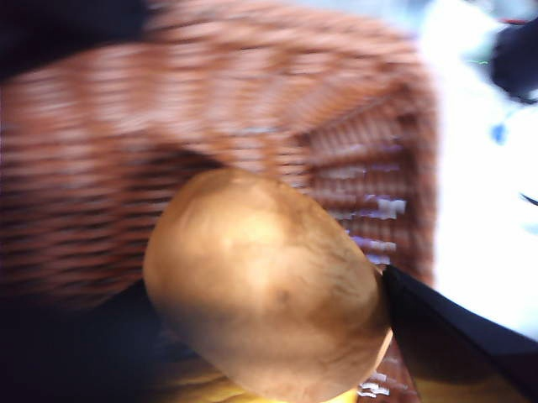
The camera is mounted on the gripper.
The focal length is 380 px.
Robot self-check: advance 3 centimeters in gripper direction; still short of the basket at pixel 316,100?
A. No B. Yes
B
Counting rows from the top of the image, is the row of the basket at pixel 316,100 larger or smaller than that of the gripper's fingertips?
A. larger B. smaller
B
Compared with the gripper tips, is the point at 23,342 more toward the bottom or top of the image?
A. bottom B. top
A
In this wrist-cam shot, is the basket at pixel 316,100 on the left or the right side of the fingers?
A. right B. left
A
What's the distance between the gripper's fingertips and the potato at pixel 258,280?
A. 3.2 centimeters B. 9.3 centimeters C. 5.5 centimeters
A
